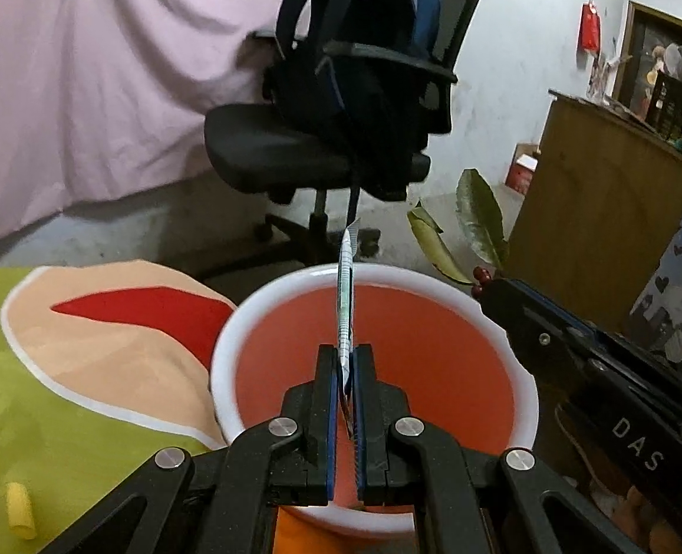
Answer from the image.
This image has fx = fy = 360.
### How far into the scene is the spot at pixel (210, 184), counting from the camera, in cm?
104.3 cm.

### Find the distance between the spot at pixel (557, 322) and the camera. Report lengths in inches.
4.6 in.

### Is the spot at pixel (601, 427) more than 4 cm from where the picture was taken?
Yes.

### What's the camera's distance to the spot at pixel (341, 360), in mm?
114 mm.

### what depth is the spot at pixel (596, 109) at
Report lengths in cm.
55.1 cm.

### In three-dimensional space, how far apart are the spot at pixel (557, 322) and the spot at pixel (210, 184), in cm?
108.7 cm.

